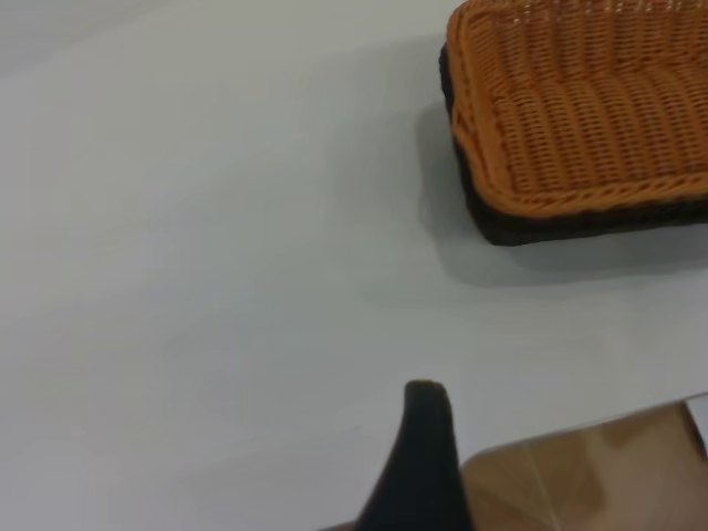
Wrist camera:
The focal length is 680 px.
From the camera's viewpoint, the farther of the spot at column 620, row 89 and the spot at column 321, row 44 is the spot at column 321, row 44.
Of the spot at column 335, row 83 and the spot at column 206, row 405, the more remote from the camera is the spot at column 335, row 83.
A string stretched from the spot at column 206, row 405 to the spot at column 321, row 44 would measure 15.5 inches.
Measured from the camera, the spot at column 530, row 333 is 22.0 inches away.
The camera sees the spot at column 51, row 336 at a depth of 21.6 inches.
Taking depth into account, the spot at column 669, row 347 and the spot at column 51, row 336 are 19.5 inches apart.
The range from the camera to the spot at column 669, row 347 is 21.7 inches.
